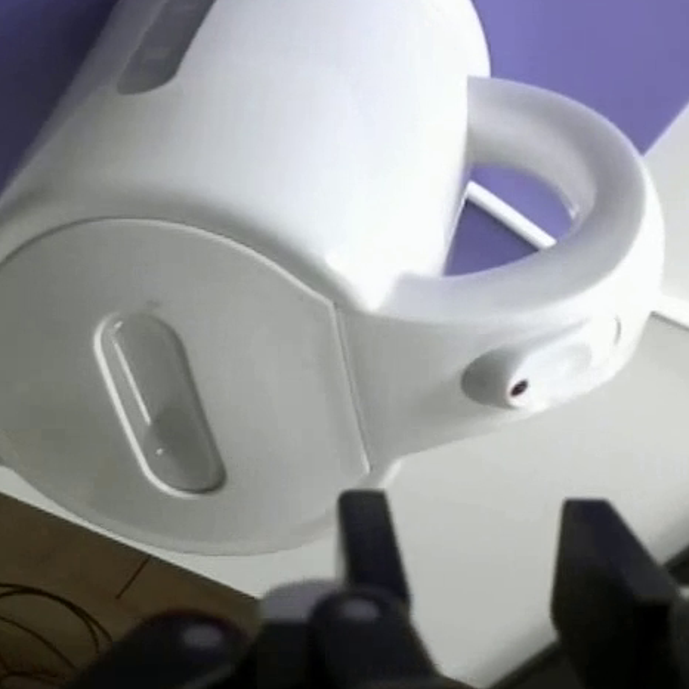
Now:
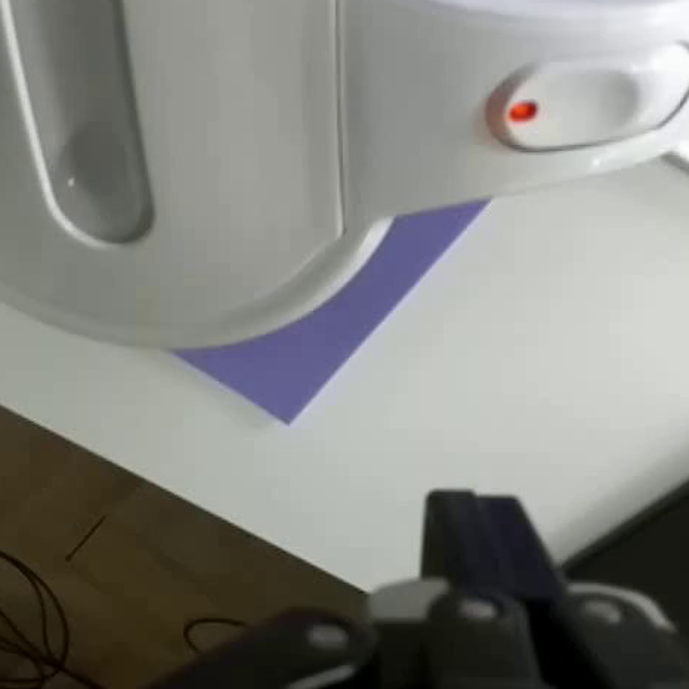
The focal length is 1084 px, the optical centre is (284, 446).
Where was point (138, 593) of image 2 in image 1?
hidden
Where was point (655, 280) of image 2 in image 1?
[630, 396]
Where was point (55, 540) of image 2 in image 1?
[104, 580]
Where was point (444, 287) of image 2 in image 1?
hidden
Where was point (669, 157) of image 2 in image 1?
hidden
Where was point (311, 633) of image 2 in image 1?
on the gripper
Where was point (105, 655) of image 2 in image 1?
hidden
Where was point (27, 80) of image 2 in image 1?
[116, 395]
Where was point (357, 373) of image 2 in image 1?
hidden
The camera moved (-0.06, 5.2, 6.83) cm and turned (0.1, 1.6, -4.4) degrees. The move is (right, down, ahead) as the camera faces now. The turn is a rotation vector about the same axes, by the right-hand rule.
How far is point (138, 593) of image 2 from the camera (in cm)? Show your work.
Same point in image 1: hidden, so can't triangulate
Estimated depth ≈ 186.4 cm
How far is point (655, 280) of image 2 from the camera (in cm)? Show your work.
Same point in image 1: (630, 396)
Lens distortion: small
Corrected for the turn = (630, 396) rotated by (-0.1, -1.6, 4.4) degrees = (600, 424)
Parallax in y = 424 − 280 = 144 px
Pixels from centre = 424 − 446 = -22 px
Depth = (focal length × move down − pixels from centre × move ahead) / parallax = (1084 × 5.2 − (-22) × 6.83) / 144 = (5636.8 − (-150.26)) / 144 = 5787.06 / 144 = 40.2 cm
